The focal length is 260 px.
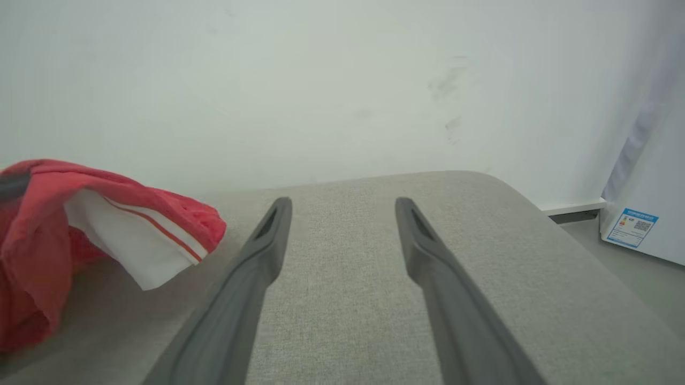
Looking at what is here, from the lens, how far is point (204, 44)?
20.03 inches

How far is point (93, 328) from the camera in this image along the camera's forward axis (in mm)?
239

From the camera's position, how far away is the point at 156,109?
0.56m

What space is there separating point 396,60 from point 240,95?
34.1cm

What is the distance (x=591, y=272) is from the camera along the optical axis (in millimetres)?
267

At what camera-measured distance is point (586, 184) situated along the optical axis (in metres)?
0.75

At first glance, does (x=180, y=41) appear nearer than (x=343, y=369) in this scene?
No

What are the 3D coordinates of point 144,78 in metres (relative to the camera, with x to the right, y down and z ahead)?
(-0.411, -0.230, 0.529)

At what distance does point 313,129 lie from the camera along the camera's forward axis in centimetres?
61.0

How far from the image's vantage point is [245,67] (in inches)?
21.08

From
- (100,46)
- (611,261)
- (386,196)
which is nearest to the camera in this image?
(386,196)

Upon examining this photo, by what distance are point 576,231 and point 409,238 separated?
1.00 meters

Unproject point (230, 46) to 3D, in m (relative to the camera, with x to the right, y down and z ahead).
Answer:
(-0.221, -0.285, 0.515)

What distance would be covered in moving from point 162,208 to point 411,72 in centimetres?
53.3

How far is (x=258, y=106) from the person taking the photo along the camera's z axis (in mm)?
575

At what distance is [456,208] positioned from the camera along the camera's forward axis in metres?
0.37

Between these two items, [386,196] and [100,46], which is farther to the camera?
[100,46]

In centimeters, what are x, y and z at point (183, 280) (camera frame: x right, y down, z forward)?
(-17.3, 10.0, 28.2)

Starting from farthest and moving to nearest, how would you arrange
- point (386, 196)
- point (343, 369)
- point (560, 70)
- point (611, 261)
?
1. point (611, 261)
2. point (560, 70)
3. point (386, 196)
4. point (343, 369)

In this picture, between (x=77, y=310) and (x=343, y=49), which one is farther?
(x=343, y=49)

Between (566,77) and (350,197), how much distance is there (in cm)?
61.1

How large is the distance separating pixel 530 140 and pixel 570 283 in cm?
53.5

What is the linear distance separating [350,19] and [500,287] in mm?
519
